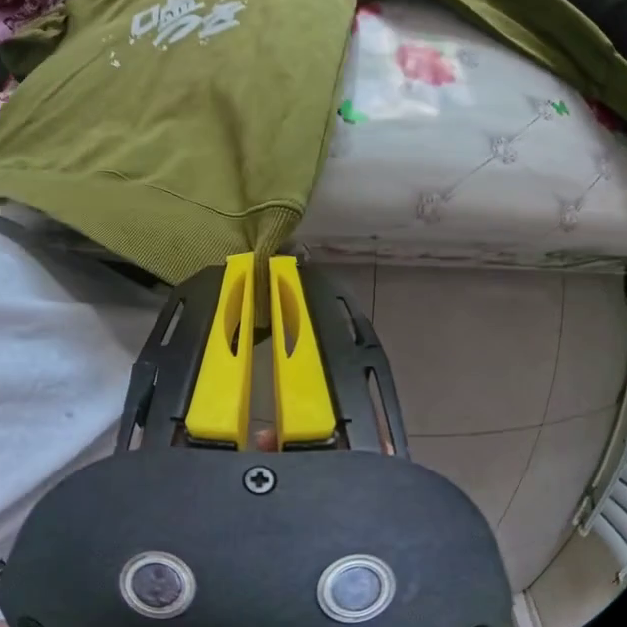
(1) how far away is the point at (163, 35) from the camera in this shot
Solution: 25.4 cm
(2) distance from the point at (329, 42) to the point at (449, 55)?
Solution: 16.0 cm
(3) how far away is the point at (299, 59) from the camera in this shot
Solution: 22.3 cm
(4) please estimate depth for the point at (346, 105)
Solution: 24.9 cm
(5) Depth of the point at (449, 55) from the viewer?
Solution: 24.0 cm
